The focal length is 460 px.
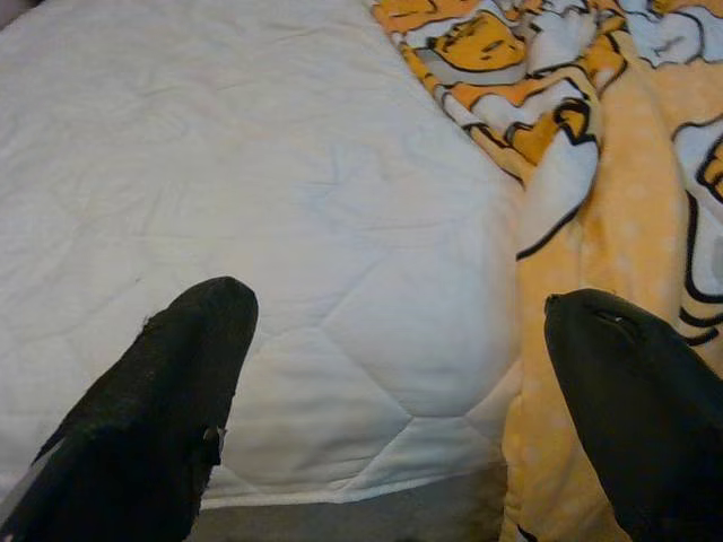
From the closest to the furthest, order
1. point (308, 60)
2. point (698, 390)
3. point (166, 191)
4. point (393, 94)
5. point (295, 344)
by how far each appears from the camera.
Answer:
point (698, 390)
point (295, 344)
point (166, 191)
point (393, 94)
point (308, 60)

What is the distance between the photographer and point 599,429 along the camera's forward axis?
0.259 ft

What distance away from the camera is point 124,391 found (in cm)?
6.2

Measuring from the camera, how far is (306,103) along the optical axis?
53.4 cm

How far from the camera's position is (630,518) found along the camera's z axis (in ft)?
0.231

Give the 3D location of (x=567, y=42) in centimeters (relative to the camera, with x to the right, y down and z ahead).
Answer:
(20.6, -23.4, 46.5)

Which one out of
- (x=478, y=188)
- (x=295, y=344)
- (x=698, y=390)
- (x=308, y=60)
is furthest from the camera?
(x=308, y=60)

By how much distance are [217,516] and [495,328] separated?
9.65 inches

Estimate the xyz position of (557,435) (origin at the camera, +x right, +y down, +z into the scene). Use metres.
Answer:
(0.117, 0.098, 0.279)

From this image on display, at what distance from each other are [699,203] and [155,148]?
0.514 m

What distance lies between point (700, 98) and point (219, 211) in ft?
1.448

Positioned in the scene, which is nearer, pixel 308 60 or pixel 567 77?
pixel 567 77

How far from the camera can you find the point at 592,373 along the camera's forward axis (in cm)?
8.3

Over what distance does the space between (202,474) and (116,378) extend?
0.073 feet

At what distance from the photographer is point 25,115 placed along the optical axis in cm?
61.7

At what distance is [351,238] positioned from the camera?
0.370 m

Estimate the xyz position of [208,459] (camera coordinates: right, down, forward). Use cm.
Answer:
(-2.6, 3.1, 7.6)

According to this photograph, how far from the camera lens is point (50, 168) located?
0.507m

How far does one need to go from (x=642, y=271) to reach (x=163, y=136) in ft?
1.623

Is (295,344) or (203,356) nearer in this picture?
(203,356)

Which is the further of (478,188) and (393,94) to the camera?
(393,94)

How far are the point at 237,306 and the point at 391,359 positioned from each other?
0.234m

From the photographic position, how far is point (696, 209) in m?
0.327
